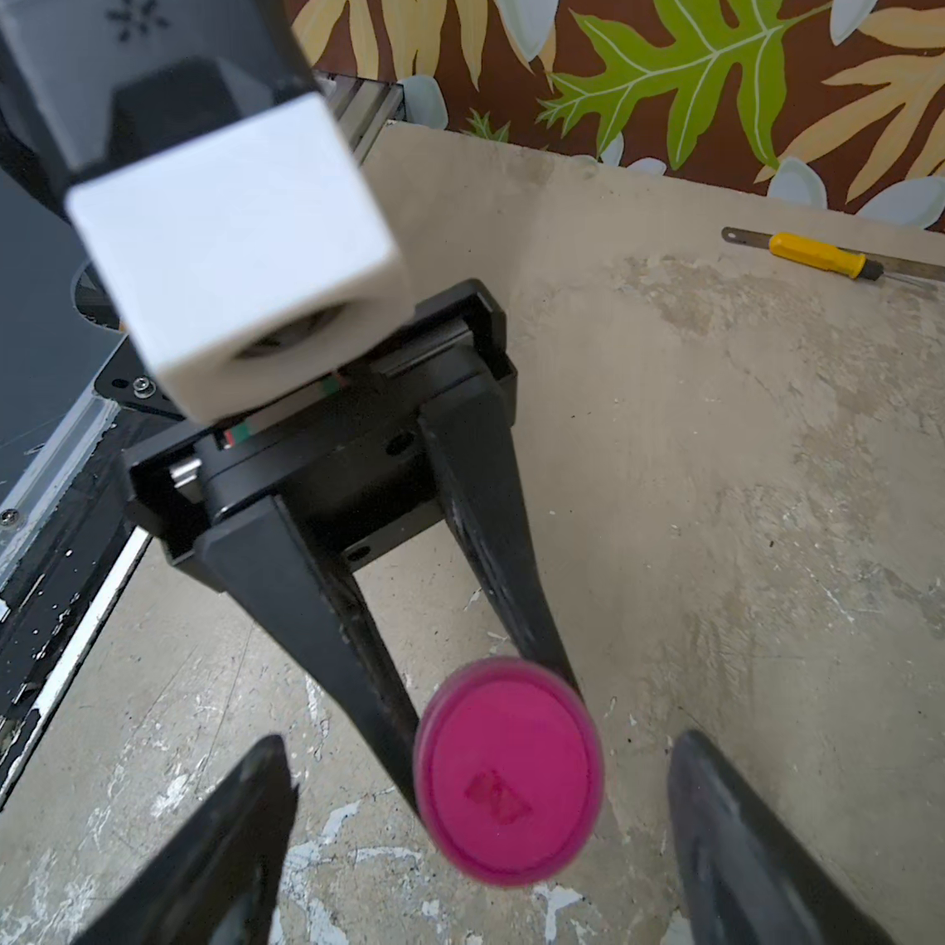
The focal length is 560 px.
the lid measured width (cm) = 3
distance camera to the lid (cm) = 10
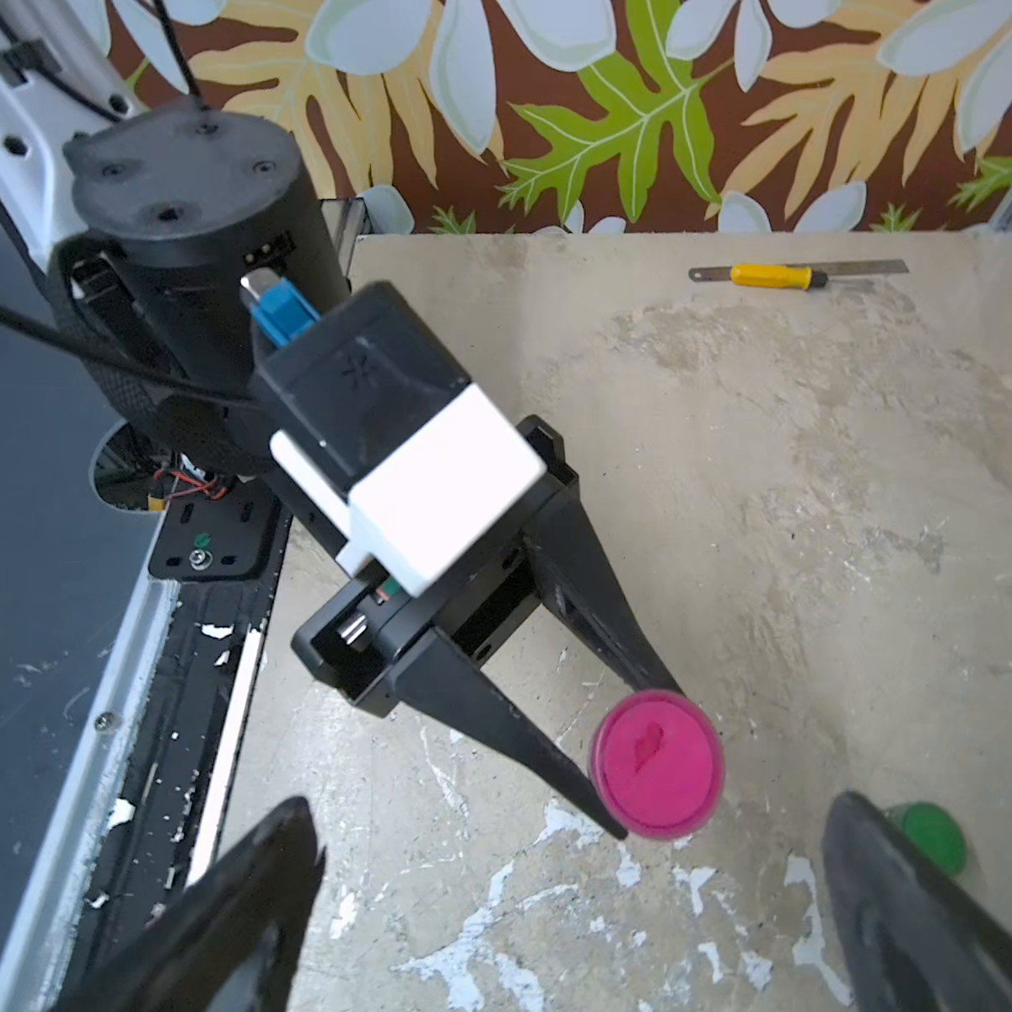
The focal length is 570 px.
distance camera to the lid @ (x=659, y=753) (cm) = 14
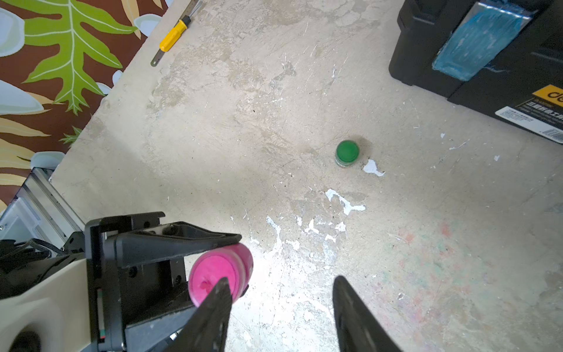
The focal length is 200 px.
distance camera to the small green-lidded jar (cm) = 28
